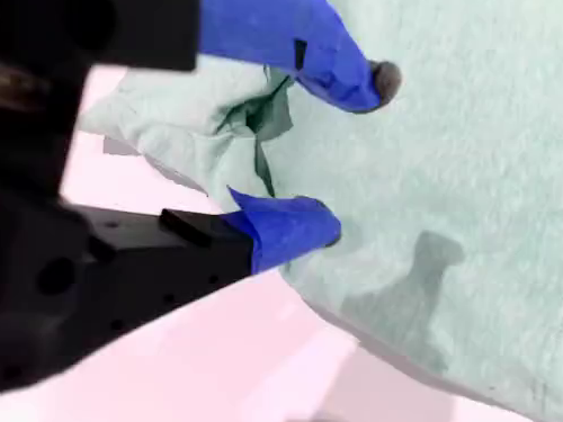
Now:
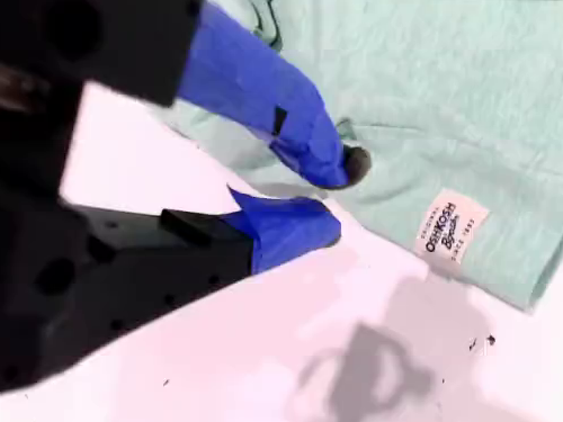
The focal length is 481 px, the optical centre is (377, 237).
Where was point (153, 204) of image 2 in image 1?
hidden
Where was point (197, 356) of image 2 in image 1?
out of view
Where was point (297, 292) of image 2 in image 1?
[309, 372]
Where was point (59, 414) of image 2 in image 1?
out of view
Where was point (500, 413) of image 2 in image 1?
out of view
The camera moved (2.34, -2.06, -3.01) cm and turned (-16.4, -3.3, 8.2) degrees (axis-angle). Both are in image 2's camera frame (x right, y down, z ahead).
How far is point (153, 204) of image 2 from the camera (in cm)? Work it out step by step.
Same point in image 1: hidden, so can't triangulate
Depth by eye ~ 24.9 cm
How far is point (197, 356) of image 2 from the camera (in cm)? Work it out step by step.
Same point in image 1: out of view, so can't triangulate
Depth by eye ~ 23.1 cm
